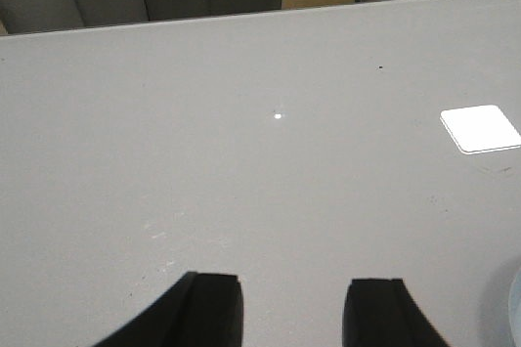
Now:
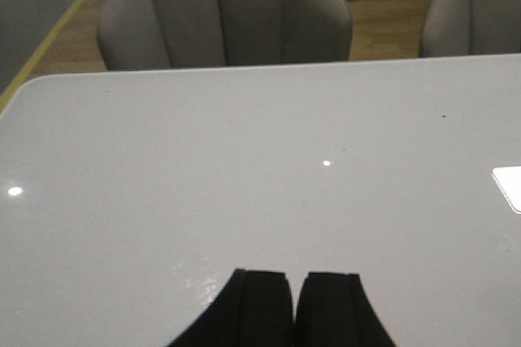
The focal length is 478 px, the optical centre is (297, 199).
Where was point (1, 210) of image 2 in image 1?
out of view
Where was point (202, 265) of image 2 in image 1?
[117, 256]
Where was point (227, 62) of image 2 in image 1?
[149, 16]
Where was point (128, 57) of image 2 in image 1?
[29, 17]
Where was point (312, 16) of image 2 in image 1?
out of view
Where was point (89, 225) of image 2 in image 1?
out of view
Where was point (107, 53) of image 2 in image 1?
[3, 14]
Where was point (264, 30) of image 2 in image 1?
out of view
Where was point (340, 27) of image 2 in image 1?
out of view
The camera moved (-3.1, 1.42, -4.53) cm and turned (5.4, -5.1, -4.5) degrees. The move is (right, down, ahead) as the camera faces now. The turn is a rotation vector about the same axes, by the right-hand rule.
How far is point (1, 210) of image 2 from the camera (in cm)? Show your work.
In image 1: out of view, so can't triangulate
Estimated depth ≈ 53.7 cm
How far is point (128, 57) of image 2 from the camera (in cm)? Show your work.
In image 1: (29, 17)
Lens distortion: small
With the camera's turn undone = (29, 17) rotated by (-5.4, 5.1, 4.5) degrees = (102, 56)
Shift in x = 102 - 128 = -26 px
Pixels from centre = 102 - 297 = -195 px
Depth = (focal length * move right - pixels from centre * move ahead) / shift = (478 * (-3.1) - (-195) * (-4.53)) / (-26) = (-1481.8 - 883.35) / (-26) = -2365.15 / (-26) = 91.0 cm
